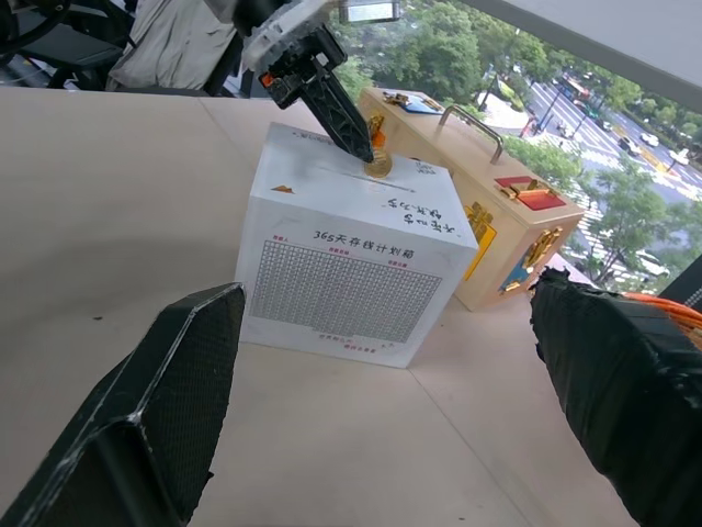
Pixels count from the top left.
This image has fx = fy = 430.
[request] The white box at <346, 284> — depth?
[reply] Somewhere near 31.2 centimetres.
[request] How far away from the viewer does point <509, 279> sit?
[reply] The depth is 43.6 centimetres.
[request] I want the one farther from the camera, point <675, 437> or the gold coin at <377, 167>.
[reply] It's the gold coin at <377, 167>.
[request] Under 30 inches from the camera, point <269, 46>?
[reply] Yes
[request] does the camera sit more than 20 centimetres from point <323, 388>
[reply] Yes
